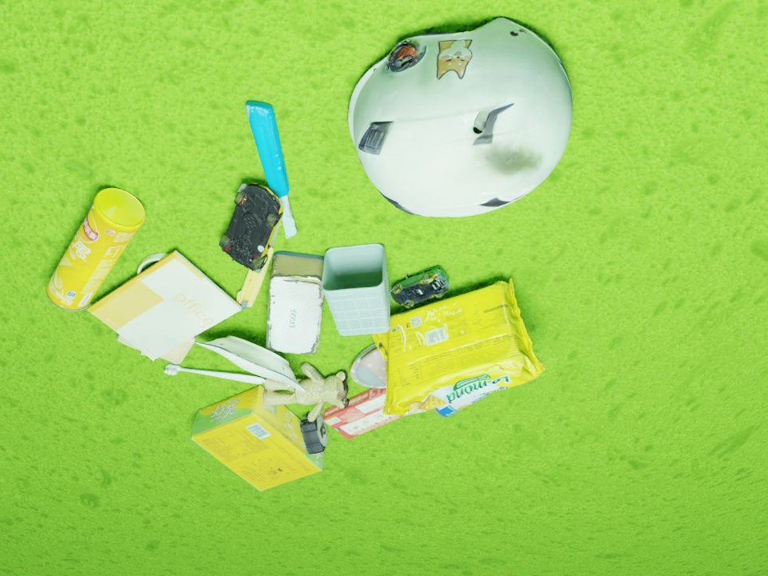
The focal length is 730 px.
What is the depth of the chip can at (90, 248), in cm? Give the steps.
Opposite edges: (130, 193), (55, 304)
Real span across the view ≈ 19.6 cm
Span in pixels = √((130 − 55)² + (304 − 193)²) = 134 px
Depth = focal length × real span / span in pixels = 730 × 19.6 / 134 = 106.8 cm
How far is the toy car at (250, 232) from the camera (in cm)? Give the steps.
Opposite edges: (265, 186), (239, 263)
Real span across the view ≈ 11.4 cm
Span in pixels = √((265 − 239)² + (263 − 186)²) = 81 px
Depth = focal length × real span / span in pixels = 730 × 11.4 / 81 = 102.7 cm
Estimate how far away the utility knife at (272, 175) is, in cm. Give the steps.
Opposite edges: (256, 101), (293, 236)
Real span across the view ≈ 18.8 cm
Span in pixels = √((293 − 256)² + (236 − 101)²) = 140 px
Depth = focal length × real span / span in pixels = 730 × 18.8 / 140 = 98.0 cm
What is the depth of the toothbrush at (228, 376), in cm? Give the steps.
Opposite edges: (164, 369), (265, 380)
Real span across the view ≈ 17.7 cm
Span in pixels = √((265 − 164)² + (380 − 369)²) = 102 px
Depth = focal length × real span / span in pixels = 730 × 17.7 / 102 = 126.7 cm
